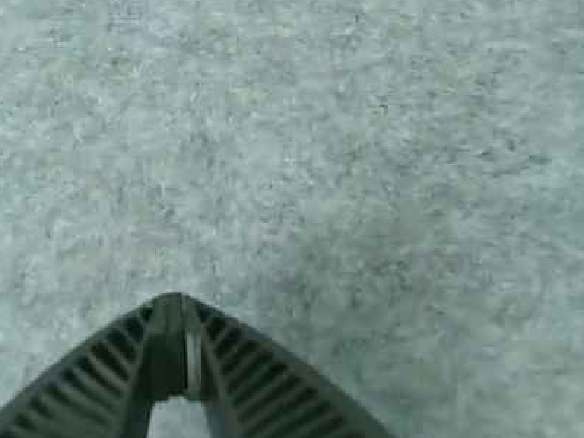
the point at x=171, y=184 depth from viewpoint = 23cm
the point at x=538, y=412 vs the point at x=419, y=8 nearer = the point at x=538, y=412
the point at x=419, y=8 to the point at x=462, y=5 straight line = 2cm
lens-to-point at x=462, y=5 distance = 28cm
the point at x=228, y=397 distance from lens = 10cm
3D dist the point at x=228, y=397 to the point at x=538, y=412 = 14cm
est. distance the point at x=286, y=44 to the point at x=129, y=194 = 9cm
